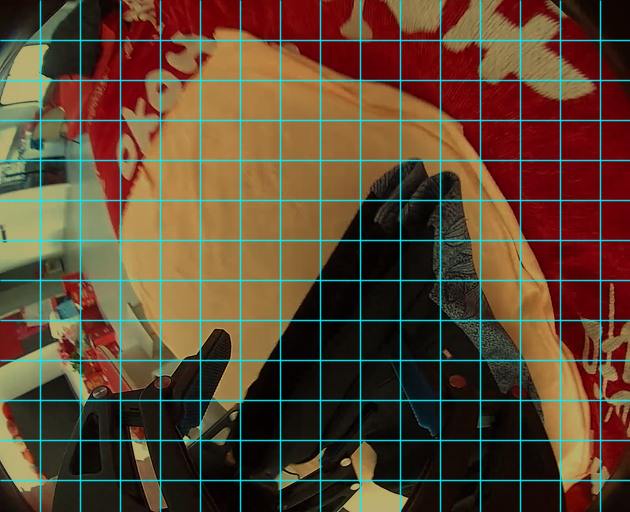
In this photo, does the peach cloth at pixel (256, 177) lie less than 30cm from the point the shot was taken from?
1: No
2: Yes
2
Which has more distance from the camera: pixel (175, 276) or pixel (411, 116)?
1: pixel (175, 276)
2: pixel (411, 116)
1
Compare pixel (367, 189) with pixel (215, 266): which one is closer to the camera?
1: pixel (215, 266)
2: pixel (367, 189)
2
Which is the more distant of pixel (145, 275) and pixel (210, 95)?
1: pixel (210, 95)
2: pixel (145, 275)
2
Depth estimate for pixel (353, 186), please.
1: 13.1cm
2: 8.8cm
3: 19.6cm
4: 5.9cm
3
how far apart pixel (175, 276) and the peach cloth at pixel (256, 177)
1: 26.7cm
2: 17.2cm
2
